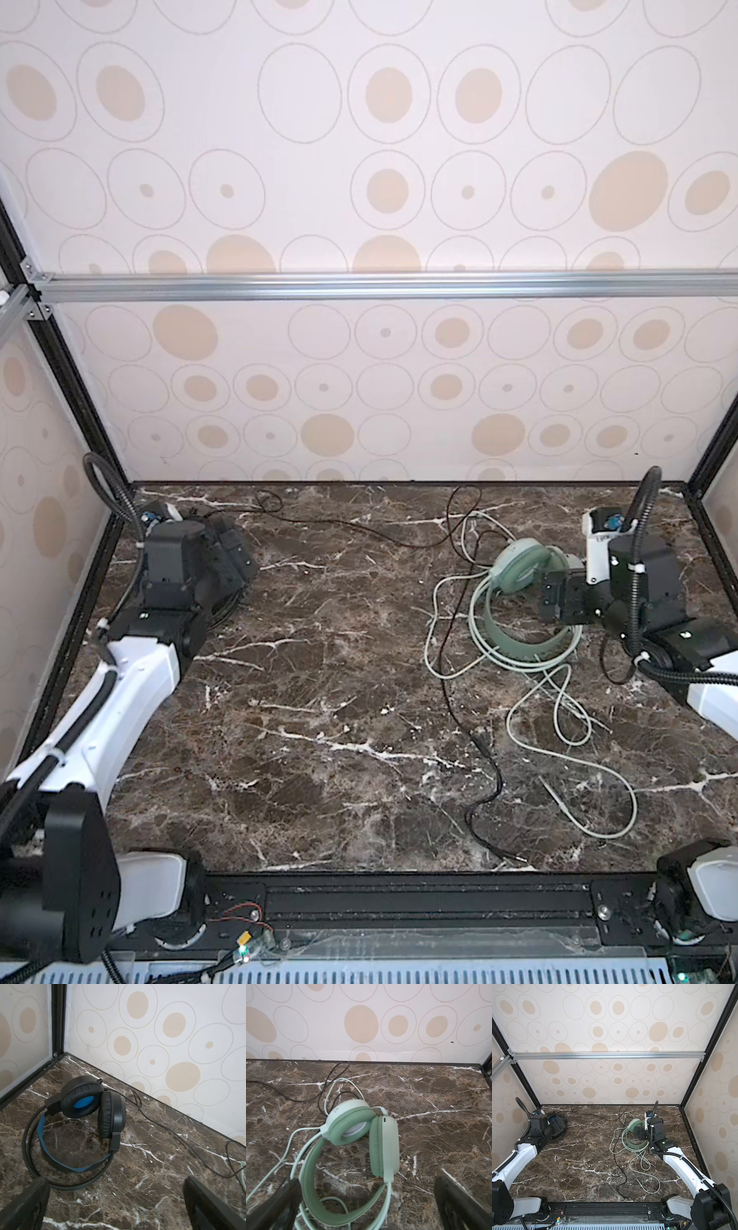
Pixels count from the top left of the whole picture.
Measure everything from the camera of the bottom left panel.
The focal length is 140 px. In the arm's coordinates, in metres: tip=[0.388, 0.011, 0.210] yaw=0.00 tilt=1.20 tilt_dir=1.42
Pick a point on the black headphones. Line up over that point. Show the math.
Black headphones: at (82, 1099)
Spot straight below the gripper: (72, 1214)
Error right in the image ≈ -0.023 m (as if seen from straight overhead; perspective puts the point's pixel right of the landing spot)
Error up in the image ≈ 0.195 m
Image right, in the arm's axes = (cos(yaw), sin(yaw)) = (cos(0.00), sin(0.00)) = (1.000, 0.000)
Image up, in the arm's axes = (-sin(yaw), cos(yaw)) = (0.000, 1.000)
Move = error right × image right + error up × image up = -0.023 × (1.000, 0.000) + 0.195 × (0.000, 1.000) = (-0.023, 0.195) m
New position = tip + move = (0.388, 0.011) + (-0.023, 0.195) = (0.365, 0.206) m
Distance to move = √((-0.023)² + 0.195²) = 0.196 m
Lined up before the move (within 0.02 m)? 0.196 ≥ 0.02, so no
